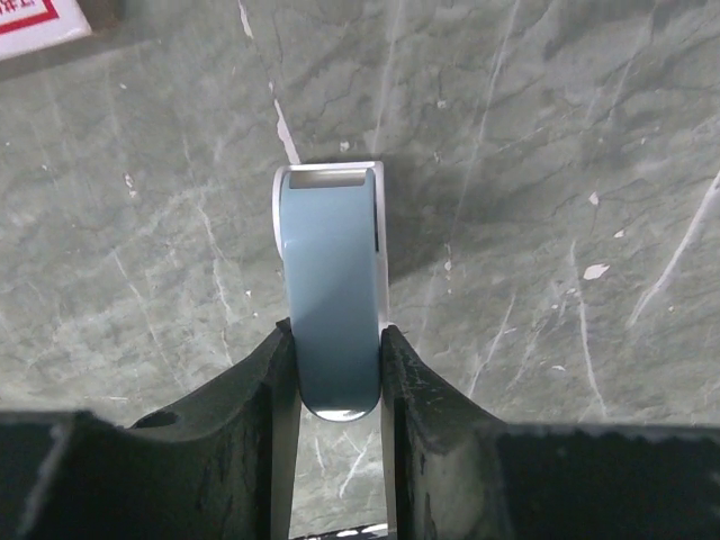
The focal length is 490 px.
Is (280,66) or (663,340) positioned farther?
(663,340)

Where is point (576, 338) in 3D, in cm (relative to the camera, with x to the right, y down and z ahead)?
(8.3, 2.6, 18.4)

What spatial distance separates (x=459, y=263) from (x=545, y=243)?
0.029m

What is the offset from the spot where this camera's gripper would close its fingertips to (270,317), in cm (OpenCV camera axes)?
(-2.7, -0.1, 2.3)

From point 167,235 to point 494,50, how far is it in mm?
109

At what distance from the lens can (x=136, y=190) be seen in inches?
5.63

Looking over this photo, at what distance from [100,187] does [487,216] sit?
4.59 inches

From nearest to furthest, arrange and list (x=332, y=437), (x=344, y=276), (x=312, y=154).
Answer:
1. (x=344, y=276)
2. (x=312, y=154)
3. (x=332, y=437)

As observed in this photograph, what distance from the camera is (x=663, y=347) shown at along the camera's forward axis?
0.189m

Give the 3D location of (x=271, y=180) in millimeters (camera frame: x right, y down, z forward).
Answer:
(-26, -26, 143)

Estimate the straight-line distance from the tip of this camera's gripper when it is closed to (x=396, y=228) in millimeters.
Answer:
36

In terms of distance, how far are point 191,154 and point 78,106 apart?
0.101 ft

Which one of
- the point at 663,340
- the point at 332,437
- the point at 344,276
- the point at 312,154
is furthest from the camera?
the point at 332,437

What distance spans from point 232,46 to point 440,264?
9.0 centimetres

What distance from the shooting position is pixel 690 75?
0.427ft

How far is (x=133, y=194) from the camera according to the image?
0.470ft

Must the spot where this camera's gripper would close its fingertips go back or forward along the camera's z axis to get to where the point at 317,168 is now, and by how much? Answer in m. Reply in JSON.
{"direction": "back", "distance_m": 0.023}

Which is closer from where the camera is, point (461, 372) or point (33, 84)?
point (33, 84)

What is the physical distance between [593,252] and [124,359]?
172 millimetres

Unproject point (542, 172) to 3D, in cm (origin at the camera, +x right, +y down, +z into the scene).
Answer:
(5.5, -2.9, 14.5)

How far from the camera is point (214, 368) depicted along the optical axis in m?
0.185

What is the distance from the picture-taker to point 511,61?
0.126 metres

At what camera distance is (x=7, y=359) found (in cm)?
17.9

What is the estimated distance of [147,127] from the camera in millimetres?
133

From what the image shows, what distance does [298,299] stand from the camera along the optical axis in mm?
118

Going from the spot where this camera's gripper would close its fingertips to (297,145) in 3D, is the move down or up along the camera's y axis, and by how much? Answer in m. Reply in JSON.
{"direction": "up", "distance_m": 0.053}

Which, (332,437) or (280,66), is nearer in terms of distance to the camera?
(280,66)
